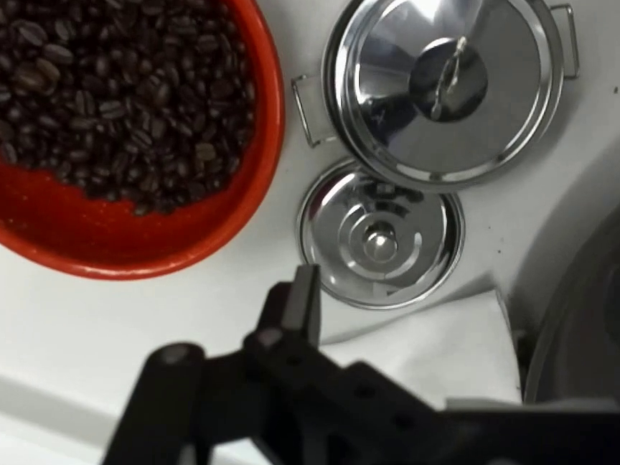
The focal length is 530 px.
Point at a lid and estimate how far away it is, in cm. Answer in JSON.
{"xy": [379, 229], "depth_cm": 27.9}
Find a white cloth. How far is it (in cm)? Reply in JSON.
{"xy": [443, 349], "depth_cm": 28.2}
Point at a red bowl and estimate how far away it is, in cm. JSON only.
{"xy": [79, 235], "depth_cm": 25.9}
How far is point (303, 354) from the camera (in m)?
0.11
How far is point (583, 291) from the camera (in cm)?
27.3
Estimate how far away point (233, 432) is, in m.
0.11
